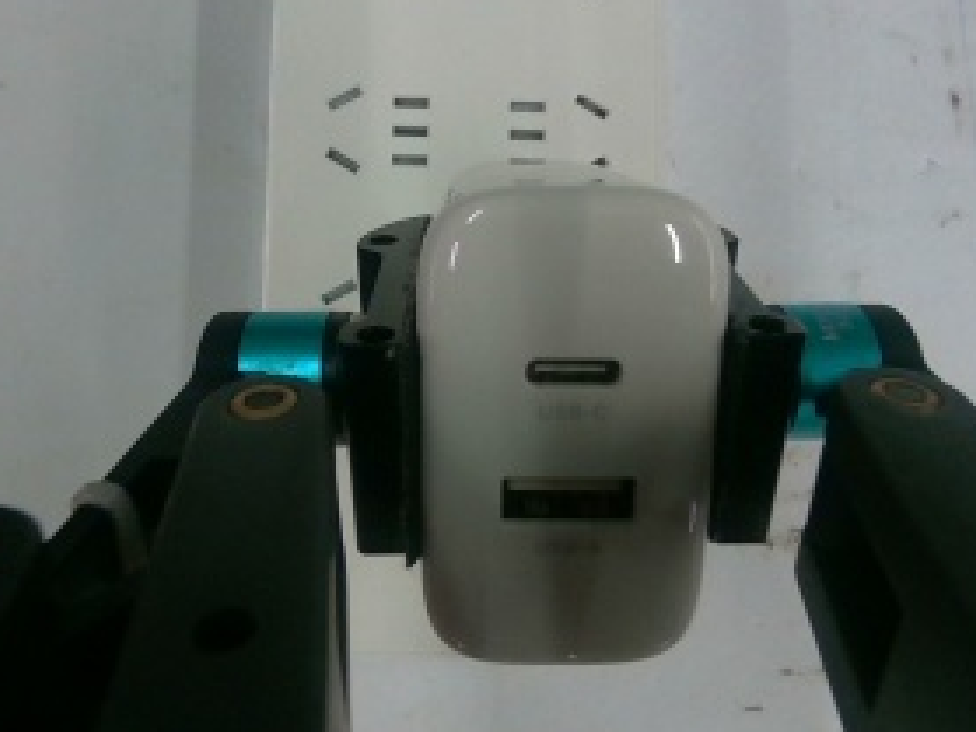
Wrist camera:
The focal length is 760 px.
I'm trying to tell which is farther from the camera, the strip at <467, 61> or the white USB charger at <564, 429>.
strip
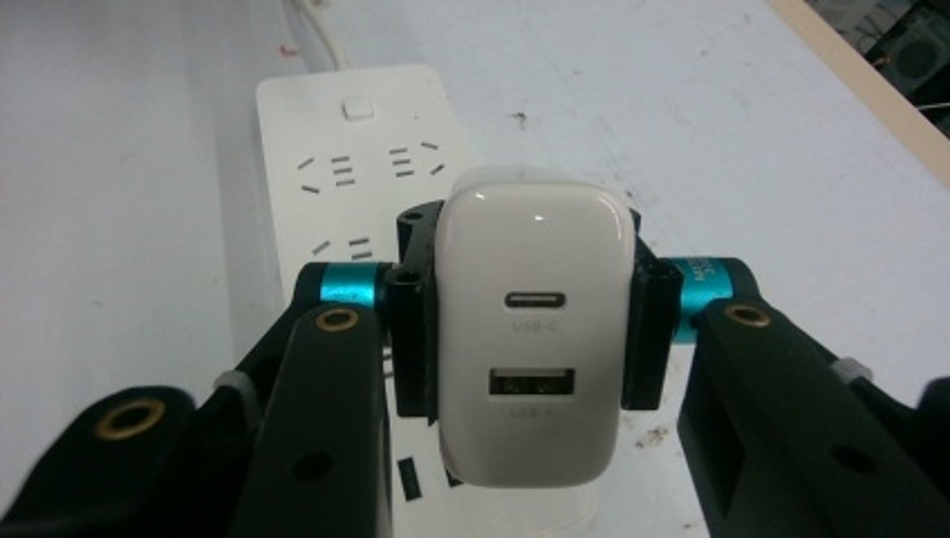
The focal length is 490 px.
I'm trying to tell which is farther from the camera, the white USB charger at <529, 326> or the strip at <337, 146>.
strip
